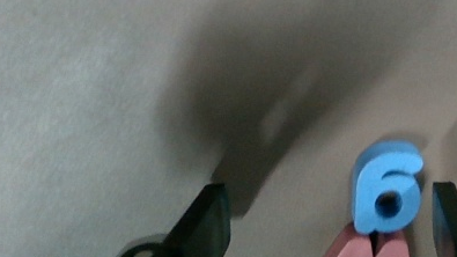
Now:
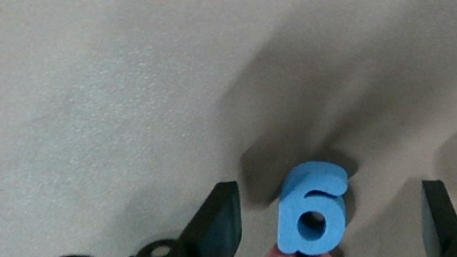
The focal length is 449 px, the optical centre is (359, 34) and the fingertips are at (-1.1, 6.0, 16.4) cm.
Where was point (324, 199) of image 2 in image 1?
[401, 178]
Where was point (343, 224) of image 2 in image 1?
[418, 199]
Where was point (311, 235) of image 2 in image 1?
[387, 213]
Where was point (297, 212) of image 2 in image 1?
[375, 193]
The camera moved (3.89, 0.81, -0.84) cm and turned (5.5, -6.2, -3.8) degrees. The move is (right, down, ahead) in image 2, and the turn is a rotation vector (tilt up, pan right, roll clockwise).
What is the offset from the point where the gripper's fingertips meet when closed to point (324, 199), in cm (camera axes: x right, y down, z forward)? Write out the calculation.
Match in image 1: (401, 178)
Lens distortion: small
Without the rotation = (401, 178) rotated by (-5.5, 6.2, 3.8) degrees = (442, 234)
Parallax in x = 442 − 324 = 118 px
Pixels from centre = 442 − 359 = 83 px
Depth = (focal length × move right − pixels from centre × move ahead) / parallax = (449 × 3.89 − 83 × (-0.84)) / 118 = (1746.61 − (-69.72)) / 118 = 1816.33 / 118 = 15.4 cm
Right of the camera = (x − centre x) × depth / focal length = (324 − 359) × 15.4 / 449 = -1.2 cm
Down from the camera = (y − centre y) × depth / focal length = (199 − 34) × 15.4 / 449 = 5.7 cm
Offset = (right, down, depth) − fingertips = (-1.2, 5.7, 15.4) − (-1.1, 6.0, 16.4) = (-0.1, -0.3, -1.0) cm
Is that point where the fingertips would close? yes
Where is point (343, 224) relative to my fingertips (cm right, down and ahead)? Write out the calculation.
Match in image 1: (418, 199)
Lens distortion: small
Without the rotation = (418, 199) rotated by (-5.5, 6.2, 3.8) degrees = (459, 259)
Parallax in x = 459 − 343 = 116 px
Pixels from centre = 459 − 359 = 100 px
Depth = (focal length × move right − pixels from centre × move ahead) / parallax = (449 × 3.89 − 100 × (-0.84)) / 116 = (1746.61 − (-84)) / 116 = 1830.61 / 116 = 15.8 cm
Right of the camera = (x − centre x) × depth / focal length = (343 − 359) × 15.8 / 449 = -0.6 cm
Down from the camera = (y − centre y) × depth / focal length = (224 − 34) × 15.8 / 449 = 6.7 cm
Offset = (right, down, depth) − fingertips = (-0.6, 6.7, 15.8) − (-1.1, 6.0, 16.4) = (0.5, 0.7, -0.6) cm
Is that point where the fingertips would close? yes
